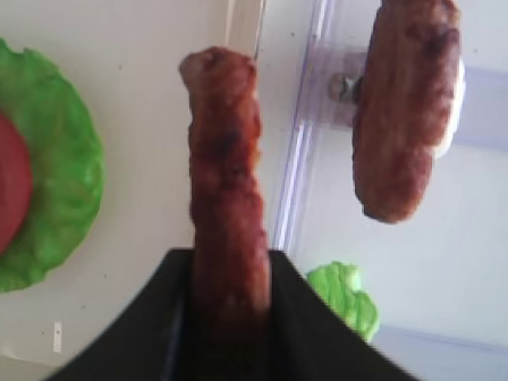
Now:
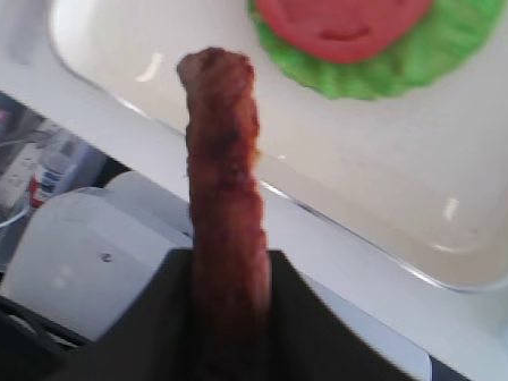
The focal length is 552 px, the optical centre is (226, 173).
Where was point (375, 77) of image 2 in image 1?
[16, 267]
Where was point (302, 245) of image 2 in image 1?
out of view
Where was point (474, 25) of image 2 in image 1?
[83, 197]
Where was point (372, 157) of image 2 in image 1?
[67, 325]
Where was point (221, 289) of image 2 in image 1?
moved
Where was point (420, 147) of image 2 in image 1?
[104, 304]
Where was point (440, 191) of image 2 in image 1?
hidden
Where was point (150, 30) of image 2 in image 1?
out of view
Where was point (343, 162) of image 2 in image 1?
[43, 339]
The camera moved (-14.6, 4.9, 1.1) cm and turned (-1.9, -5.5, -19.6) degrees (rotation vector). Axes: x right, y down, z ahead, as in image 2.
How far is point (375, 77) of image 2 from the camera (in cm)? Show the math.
Match in image 1: (16, 267)
Lens distortion: small
With the camera's turn undone = (16, 267) rotated by (1.9, 5.5, 19.6) degrees = (59, 182)
Disparity in x = 59 - 375 = -316 px
Pixels from centre = 59 - 226 = -167 px
Depth = (focal length × move right - pixels from centre × move ahead) / disparity = (552 × (-14.6) - (-167) × 1.1) / (-316) = (-8059.2 - (-183.7)) / (-316) = -7875.5 / (-316) = 24.9 cm
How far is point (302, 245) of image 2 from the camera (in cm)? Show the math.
Match in image 1: out of view, so can't triangulate
Estimated depth ≈ 29.5 cm
